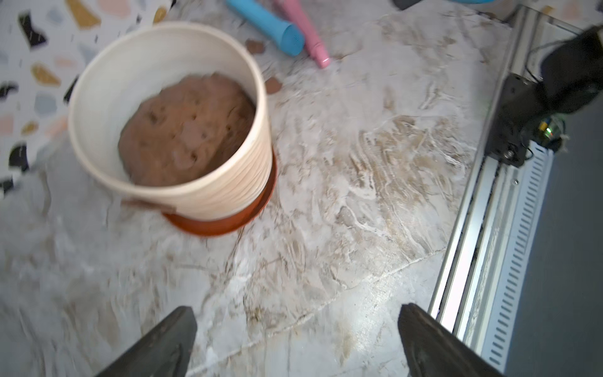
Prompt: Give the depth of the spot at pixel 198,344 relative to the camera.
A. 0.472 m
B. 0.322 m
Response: B

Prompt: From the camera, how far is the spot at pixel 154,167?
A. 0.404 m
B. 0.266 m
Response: B

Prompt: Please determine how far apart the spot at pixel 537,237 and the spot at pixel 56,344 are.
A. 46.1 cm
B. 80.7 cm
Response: B

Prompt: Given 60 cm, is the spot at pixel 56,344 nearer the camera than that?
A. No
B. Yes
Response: B

